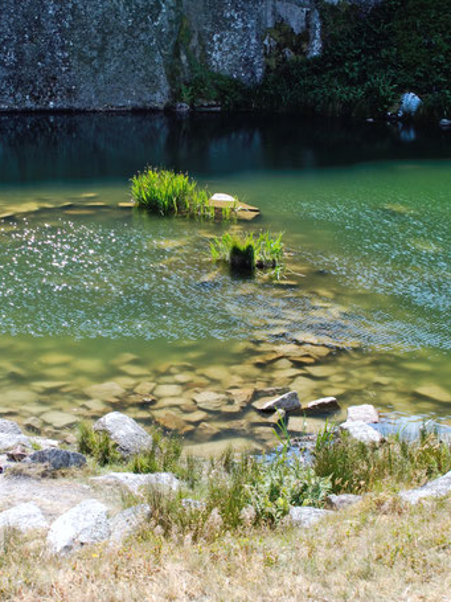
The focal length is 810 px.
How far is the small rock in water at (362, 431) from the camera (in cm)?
680.9
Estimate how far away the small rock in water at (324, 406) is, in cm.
757.0
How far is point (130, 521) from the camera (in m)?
4.883
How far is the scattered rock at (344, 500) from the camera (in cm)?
539.1
